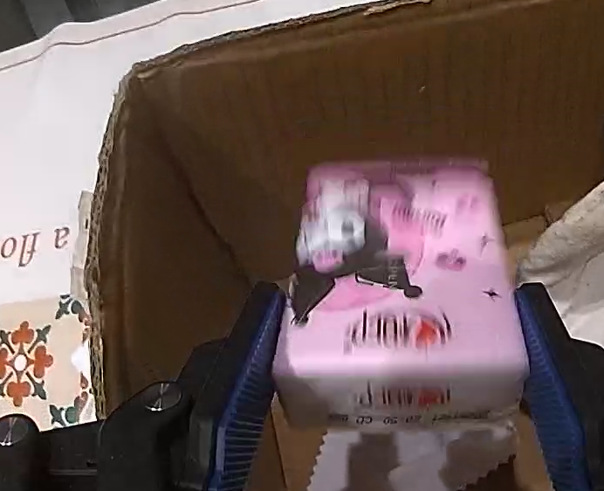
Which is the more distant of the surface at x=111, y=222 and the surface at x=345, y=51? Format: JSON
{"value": "surface at x=345, y=51"}
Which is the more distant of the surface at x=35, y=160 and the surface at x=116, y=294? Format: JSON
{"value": "surface at x=35, y=160"}
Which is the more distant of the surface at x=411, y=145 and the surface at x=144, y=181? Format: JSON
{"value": "surface at x=411, y=145"}
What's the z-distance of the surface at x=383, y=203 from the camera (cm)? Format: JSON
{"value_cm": 12.8}
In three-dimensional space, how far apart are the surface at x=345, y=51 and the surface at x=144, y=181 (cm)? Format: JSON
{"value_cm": 7.3}
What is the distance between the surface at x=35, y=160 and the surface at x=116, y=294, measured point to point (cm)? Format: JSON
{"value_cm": 30.6}
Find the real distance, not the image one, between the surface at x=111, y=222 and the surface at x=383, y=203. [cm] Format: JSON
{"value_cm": 6.8}
